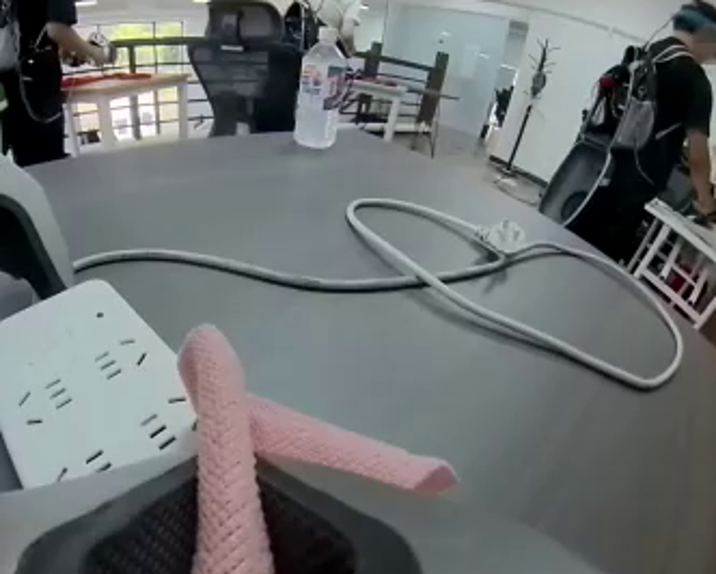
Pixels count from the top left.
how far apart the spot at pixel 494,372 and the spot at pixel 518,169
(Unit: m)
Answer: approx 5.431 m
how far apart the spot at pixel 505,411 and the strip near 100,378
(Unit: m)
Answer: approx 0.231 m
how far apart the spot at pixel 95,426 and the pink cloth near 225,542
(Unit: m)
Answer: approx 0.076 m
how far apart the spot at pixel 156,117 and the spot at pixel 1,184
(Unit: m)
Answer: approx 3.457 m
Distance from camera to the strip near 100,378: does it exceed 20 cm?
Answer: No.
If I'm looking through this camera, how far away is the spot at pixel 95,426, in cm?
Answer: 9.1 cm or so.
